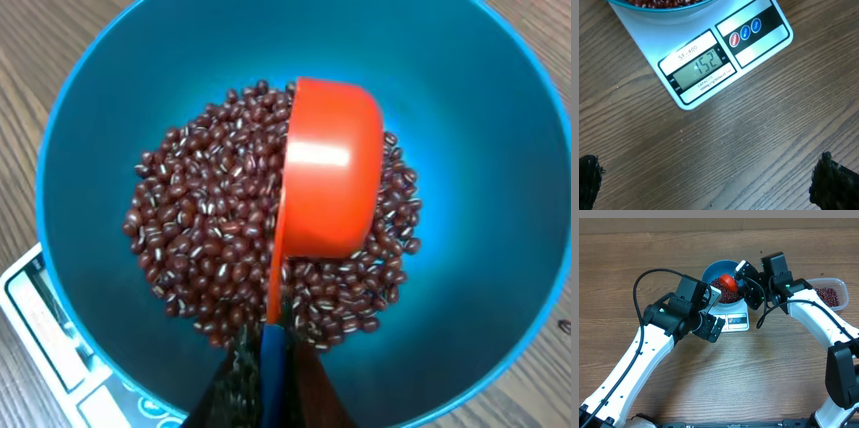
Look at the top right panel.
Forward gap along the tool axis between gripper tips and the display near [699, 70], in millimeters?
161
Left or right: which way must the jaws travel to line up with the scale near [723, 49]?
right
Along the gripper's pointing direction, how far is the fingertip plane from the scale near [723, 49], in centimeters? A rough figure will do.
17
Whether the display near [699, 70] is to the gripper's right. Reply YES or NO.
NO
